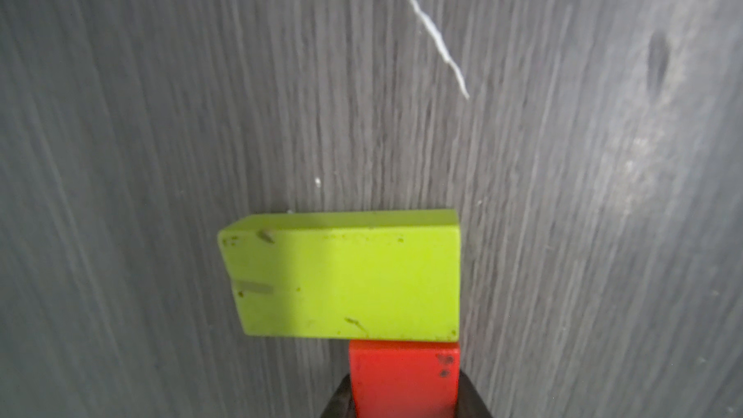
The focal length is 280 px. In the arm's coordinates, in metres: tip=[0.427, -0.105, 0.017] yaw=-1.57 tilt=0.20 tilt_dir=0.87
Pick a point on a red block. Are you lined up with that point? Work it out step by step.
Red block: at (405, 403)
Where the gripper would land: (400, 391)
Error right in the image: about 0.003 m
Error up in the image: about 0.011 m (measured parallel to the ground, though from here the point appears below the landing spot)
Image right, in the arm's axes = (cos(yaw), sin(yaw)) = (cos(-1.57), sin(-1.57)) = (0.001, -1.000)
Image up, in the arm's axes = (-sin(yaw), cos(yaw)) = (1.000, 0.001)
Move = error right * image right + error up * image up = 0.003 * (0.001, -1.000) + 0.011 * (1.000, 0.001) = (0.011, -0.003) m
Target = tip + move = (0.427, -0.105) + (0.011, -0.003) = (0.438, -0.108) m
Length of the move = sqrt(0.011^2 + (-0.003)^2) = 0.011 m
Lined up (within 0.02 m)? 0.011 < 0.02, so yes
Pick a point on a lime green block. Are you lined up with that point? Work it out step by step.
Lime green block: at (341, 275)
Where the gripper would land: (400, 391)
Error right in the image: about -0.013 m
Error up in the image: about 0.048 m
Image right, in the arm's axes = (cos(yaw), sin(yaw)) = (cos(-1.57), sin(-1.57)) = (0.001, -1.000)
Image up, in the arm's axes = (-sin(yaw), cos(yaw)) = (1.000, 0.001)
Move = error right * image right + error up * image up = -0.013 * (0.001, -1.000) + 0.048 * (1.000, 0.001) = (0.048, 0.013) m
Target = tip + move = (0.427, -0.105) + (0.048, 0.013) = (0.475, -0.092) m
Length of the move = sqrt(0.048^2 + 0.013^2) = 0.050 m
Lined up (within 0.02 m)? 0.050 >= 0.02, so no
